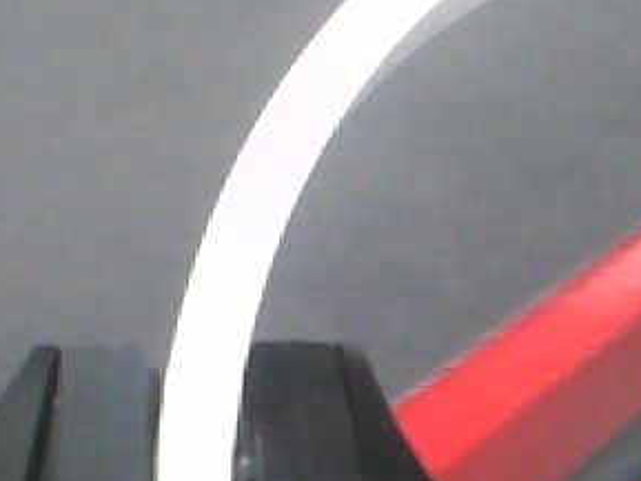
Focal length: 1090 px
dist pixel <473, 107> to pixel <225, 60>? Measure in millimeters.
They're about 149 millimeters apart.
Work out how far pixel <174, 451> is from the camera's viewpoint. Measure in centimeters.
Estimated at 11.0 centimeters.
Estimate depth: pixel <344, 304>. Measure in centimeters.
49.3 centimeters from the camera.
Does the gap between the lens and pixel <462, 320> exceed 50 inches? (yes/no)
No.
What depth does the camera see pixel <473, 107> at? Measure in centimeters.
Close to 59.6 centimeters.
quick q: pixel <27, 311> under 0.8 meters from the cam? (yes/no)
Yes.
